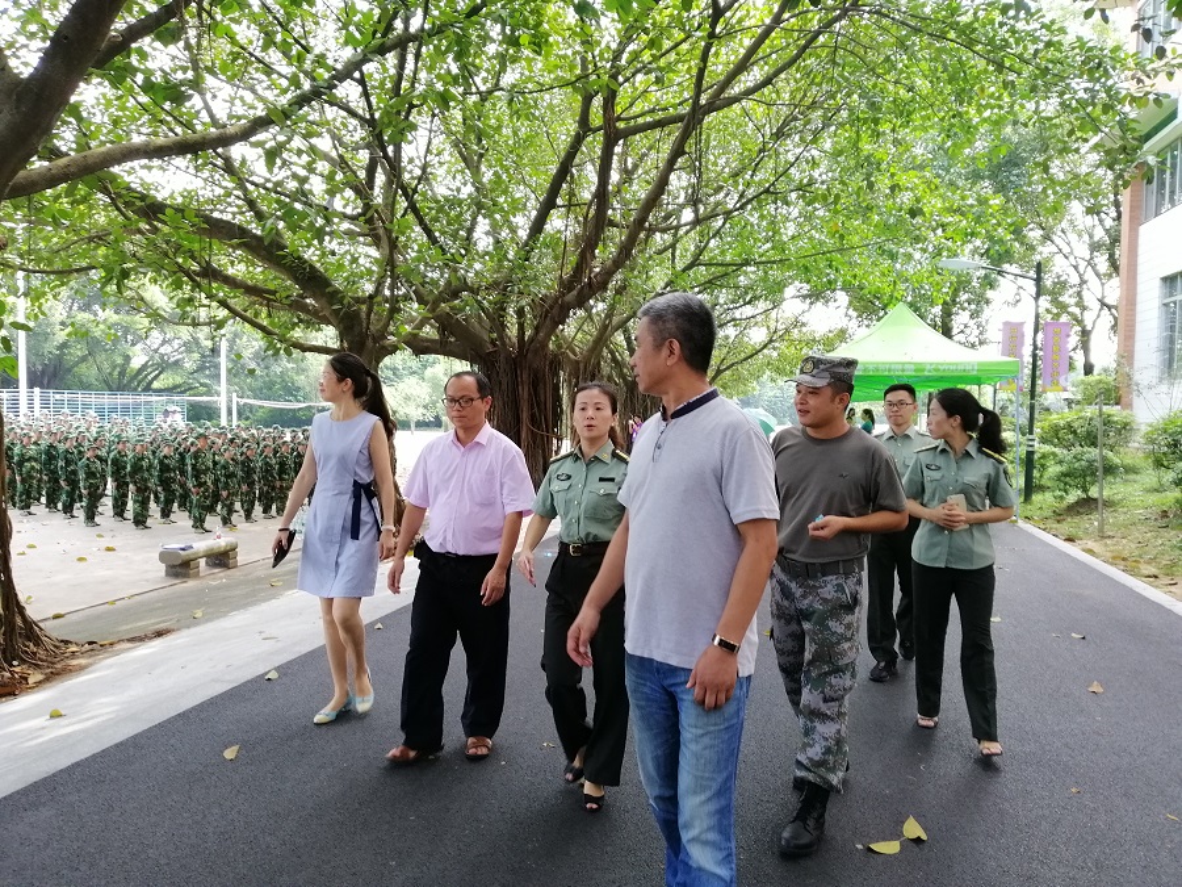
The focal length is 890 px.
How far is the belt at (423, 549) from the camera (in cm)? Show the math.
Edges: (416, 558), (485, 555)
Real span: about 30.4 cm
Span in the image = sqrt((485 - 416)^2 + (558 - 555)^2) = 69 px
Depth = focal length * real span / span in the image = 890 * 30.4 / 69 = 392.1 cm
